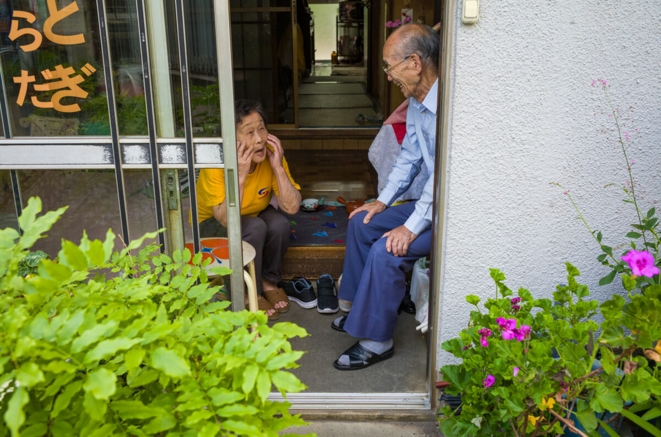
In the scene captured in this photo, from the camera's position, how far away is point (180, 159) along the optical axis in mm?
1630

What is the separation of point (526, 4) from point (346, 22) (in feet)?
38.7

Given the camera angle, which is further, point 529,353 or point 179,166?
point 179,166

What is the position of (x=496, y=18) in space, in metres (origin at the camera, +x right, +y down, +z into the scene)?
(0.49, -0.59, 1.47)

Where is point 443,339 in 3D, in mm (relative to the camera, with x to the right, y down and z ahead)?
(395, 426, 1757)

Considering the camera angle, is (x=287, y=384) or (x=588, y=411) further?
(x=588, y=411)

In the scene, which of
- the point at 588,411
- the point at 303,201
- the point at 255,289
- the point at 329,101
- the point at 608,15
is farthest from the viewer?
the point at 329,101

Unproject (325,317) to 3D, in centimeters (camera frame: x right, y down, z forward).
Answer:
(-2, 50, 250)

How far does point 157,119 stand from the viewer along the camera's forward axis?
63.1 inches

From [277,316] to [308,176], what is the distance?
8.24 feet

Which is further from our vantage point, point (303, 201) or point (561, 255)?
point (303, 201)

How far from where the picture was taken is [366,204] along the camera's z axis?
7.98 feet

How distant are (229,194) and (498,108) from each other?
35.6 inches

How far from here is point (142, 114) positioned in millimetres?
1590

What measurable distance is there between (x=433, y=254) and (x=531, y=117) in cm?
55

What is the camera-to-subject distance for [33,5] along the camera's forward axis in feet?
4.94

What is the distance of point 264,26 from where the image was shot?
237 inches

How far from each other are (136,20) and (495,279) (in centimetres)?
131

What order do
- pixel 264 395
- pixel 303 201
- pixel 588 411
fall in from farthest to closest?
pixel 303 201, pixel 588 411, pixel 264 395

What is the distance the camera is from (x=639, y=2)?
4.90ft

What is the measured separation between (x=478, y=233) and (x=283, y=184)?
3.54 ft

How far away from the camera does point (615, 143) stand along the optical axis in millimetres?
1604

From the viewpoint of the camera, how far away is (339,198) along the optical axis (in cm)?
370
